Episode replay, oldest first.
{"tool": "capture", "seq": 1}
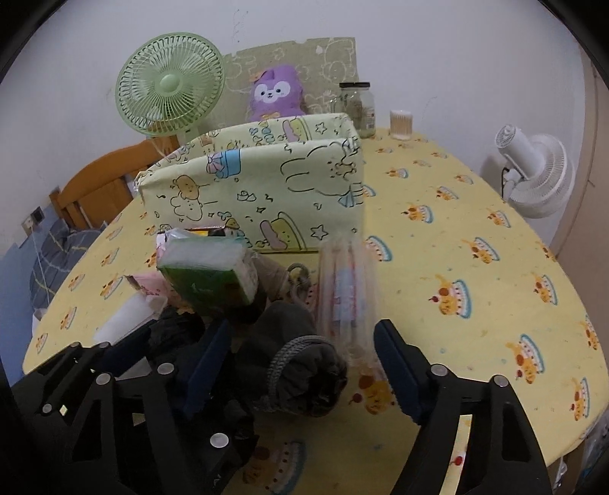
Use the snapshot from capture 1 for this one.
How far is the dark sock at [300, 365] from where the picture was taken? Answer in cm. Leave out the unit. 9.2
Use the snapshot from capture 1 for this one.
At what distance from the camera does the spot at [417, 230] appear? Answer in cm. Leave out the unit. 21.3
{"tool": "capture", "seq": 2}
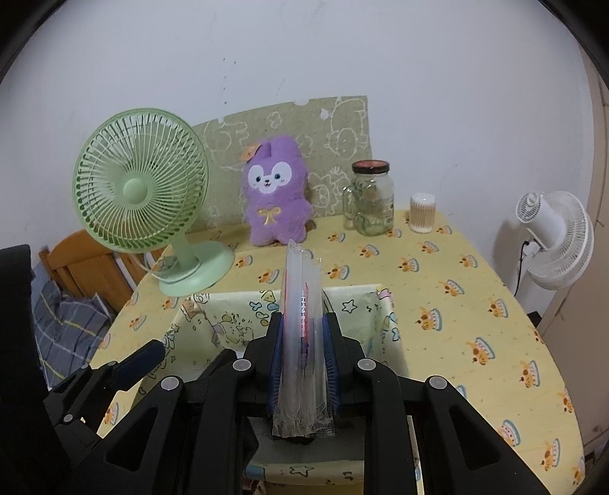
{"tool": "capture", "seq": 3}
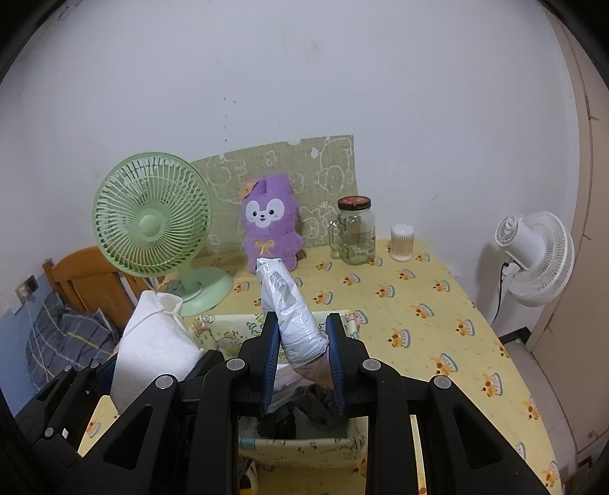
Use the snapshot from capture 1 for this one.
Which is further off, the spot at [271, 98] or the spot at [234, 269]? spot at [271, 98]
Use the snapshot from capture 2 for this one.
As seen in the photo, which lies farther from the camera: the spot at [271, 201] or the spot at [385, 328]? spot at [271, 201]
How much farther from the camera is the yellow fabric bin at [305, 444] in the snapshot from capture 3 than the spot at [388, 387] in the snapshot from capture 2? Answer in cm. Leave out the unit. 6.5
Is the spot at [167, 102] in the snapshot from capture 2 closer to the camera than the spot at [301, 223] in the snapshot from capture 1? nope
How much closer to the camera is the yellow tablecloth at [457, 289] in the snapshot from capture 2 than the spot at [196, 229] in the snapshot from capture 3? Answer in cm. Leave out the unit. 7.9
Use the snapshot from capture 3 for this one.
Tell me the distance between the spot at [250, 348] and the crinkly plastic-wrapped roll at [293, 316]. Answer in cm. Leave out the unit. 2.8
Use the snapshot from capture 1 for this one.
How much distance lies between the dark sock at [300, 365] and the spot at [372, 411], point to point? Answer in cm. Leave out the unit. 5.8
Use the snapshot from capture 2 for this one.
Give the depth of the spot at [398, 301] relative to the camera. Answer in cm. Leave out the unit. 30.1
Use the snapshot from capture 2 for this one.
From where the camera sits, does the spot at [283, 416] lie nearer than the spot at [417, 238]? yep
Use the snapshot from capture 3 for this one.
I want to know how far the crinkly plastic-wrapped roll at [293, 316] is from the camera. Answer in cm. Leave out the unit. 11.0
